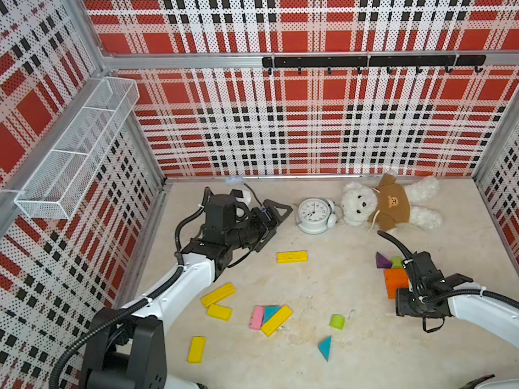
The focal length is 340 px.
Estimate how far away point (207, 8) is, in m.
0.82
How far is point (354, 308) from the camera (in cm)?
91.8
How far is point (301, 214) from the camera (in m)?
1.07
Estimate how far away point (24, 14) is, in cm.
68.4
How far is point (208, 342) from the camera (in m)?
0.85
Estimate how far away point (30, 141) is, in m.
0.69
